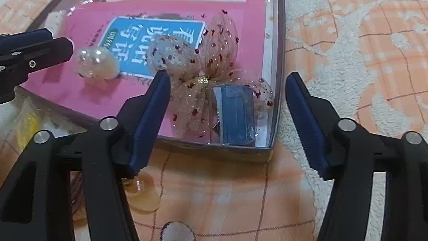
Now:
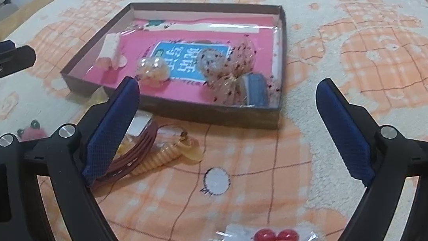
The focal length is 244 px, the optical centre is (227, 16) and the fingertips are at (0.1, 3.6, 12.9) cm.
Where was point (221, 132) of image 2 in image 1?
[184, 166]
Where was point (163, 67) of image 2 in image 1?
[107, 61]
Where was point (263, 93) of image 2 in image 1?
[244, 116]
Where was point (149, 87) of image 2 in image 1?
[94, 88]
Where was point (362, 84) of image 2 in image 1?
[389, 87]
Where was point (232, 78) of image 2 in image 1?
[203, 81]
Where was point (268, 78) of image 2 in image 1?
[256, 83]
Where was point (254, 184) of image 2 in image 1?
out of view
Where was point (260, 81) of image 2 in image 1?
[240, 98]
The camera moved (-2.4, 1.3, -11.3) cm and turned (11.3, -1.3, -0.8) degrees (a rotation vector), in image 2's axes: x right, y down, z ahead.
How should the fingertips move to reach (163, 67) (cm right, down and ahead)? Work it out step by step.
Match in image 1: (107, 61)
Lens distortion: too large to triangulate
Depth ≈ 30.6 cm
Right of the camera ≈ -8.5 cm
Down from the camera ≈ 6.6 cm
From the fingertips = (right, down, depth) - fingertips = (-8.5, 6.6, 30.6) - (0.1, 3.6, 12.9) = (-8.6, 3.0, 17.7) cm
Is that point where the fingertips would close? no
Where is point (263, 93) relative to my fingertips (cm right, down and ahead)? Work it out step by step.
Match in image 1: (244, 116)
Lens distortion: small
Corrected for the turn = (244, 116) rotated by (-11.3, 1.3, 0.8) degrees = (250, 179)
Shift in y = 179 - 93 = 86 px
Pixels from centre = 179 - 16 = 163 px
Depth = (focal length × move down - pixels from centre × move ahead) / shift = (244 × 1.3 - 163 × (-11.3)) / 86 = (317.2 - (-1841.9)) / 86 = 2159.1 / 86 = 25.1 cm
Right of the camera ≈ 3.8 cm
Down from the camera ≈ 8.3 cm
From the fingertips = (right, down, depth) - fingertips = (3.8, 8.3, 25.1) - (0.1, 3.6, 12.9) = (3.7, 4.7, 12.2) cm
Is that point where the fingertips would close? no
